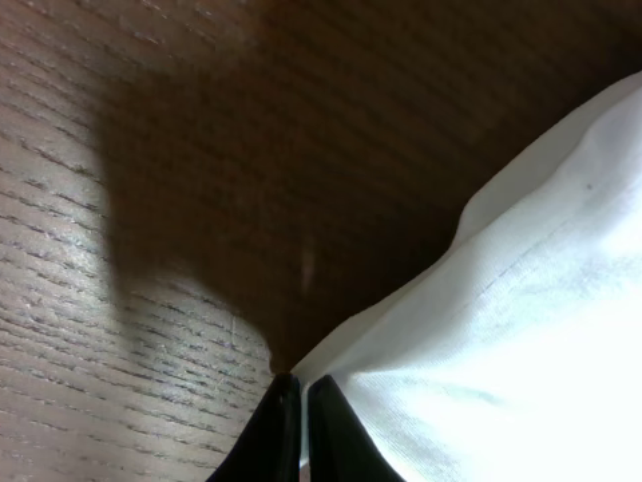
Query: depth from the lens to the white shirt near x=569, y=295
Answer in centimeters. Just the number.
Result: 10.6
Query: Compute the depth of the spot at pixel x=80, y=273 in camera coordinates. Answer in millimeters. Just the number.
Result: 83
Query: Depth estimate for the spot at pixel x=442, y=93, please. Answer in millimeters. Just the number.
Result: 83
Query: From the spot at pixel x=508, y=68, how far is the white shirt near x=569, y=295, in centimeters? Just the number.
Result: 5.6
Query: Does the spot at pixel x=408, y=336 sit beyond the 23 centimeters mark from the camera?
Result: no
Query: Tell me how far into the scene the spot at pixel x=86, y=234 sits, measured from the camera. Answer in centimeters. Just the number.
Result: 8.0
